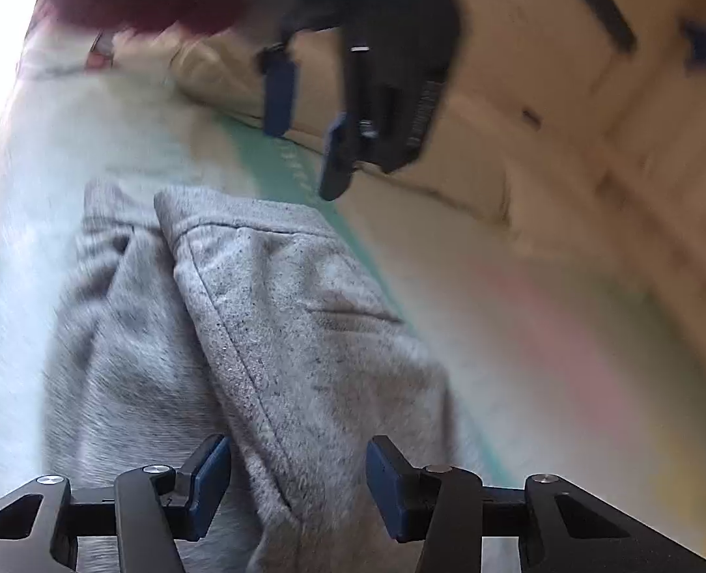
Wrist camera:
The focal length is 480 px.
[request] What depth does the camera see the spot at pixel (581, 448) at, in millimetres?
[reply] 408 mm.
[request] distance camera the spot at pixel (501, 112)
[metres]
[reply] It's roughly 0.967 m from the lens.
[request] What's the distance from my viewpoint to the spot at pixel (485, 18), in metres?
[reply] I'd say 0.800 m.
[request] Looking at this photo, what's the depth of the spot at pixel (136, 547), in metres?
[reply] 0.060 m or so.
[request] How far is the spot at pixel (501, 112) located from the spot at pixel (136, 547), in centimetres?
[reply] Around 106.1 cm, point to point.
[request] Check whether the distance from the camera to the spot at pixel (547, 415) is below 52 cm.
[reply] yes
